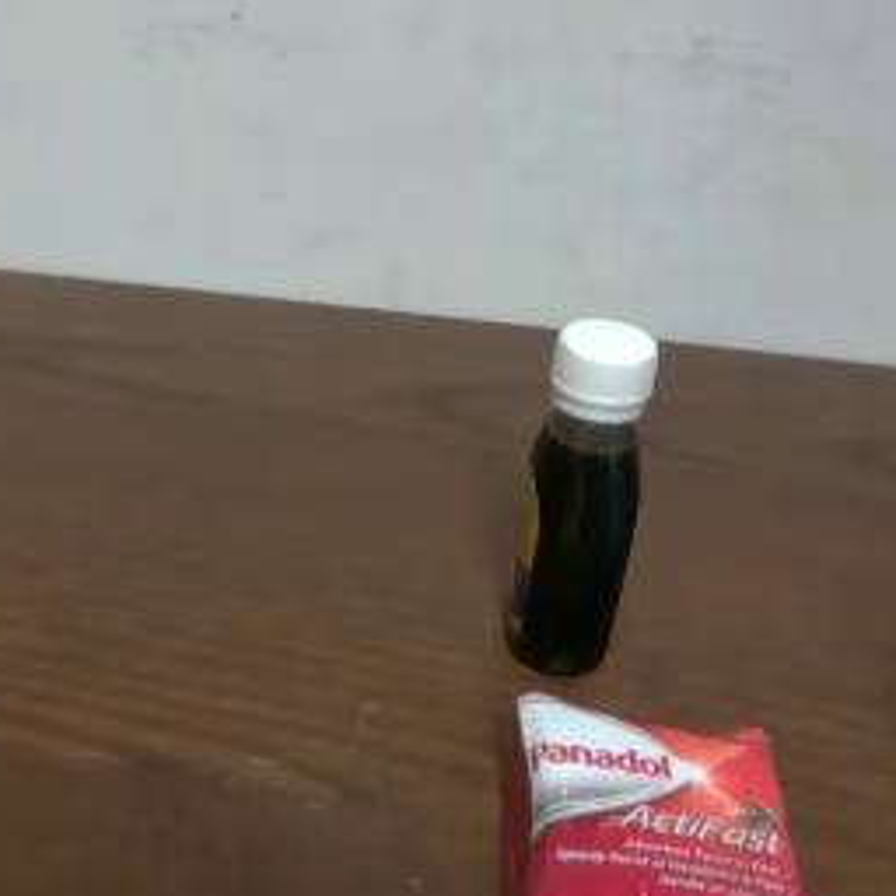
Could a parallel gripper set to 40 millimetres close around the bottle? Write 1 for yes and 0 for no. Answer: 1
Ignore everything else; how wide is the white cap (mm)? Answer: 29
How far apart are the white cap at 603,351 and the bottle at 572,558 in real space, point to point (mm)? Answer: 65
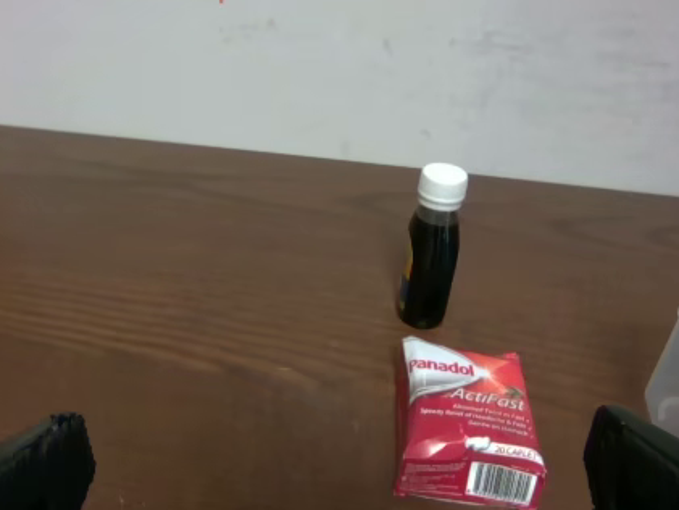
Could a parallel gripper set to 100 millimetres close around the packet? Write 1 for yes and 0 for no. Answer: 1
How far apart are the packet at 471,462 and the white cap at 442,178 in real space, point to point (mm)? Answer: 161
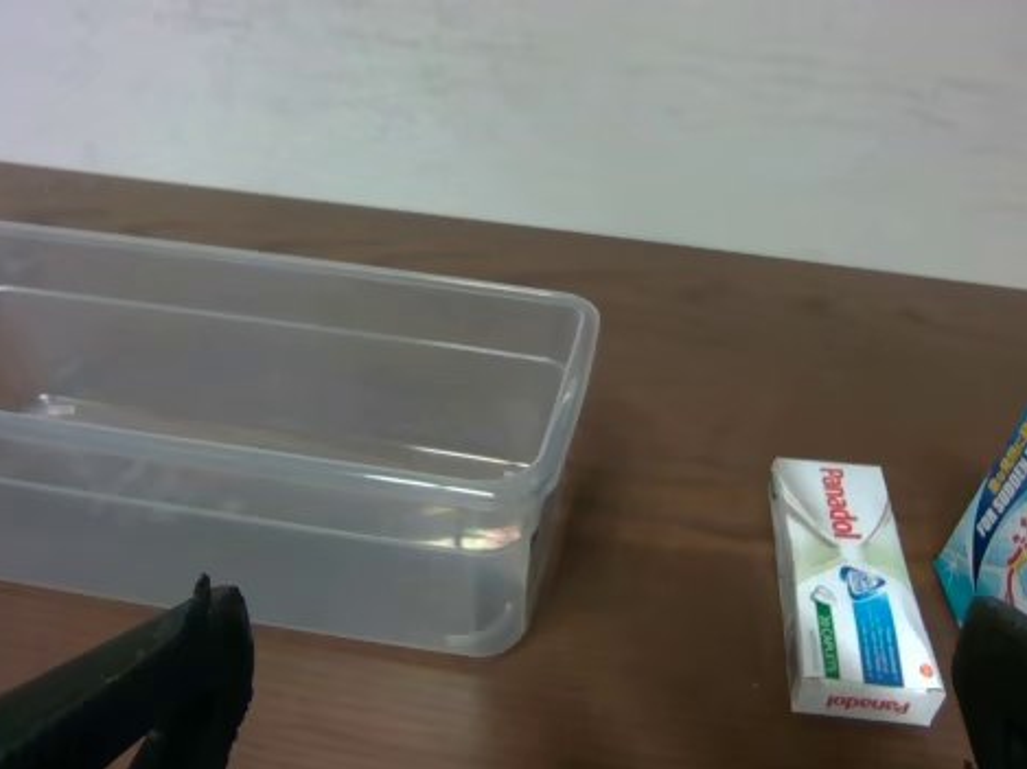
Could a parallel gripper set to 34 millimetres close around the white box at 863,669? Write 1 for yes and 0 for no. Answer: 0
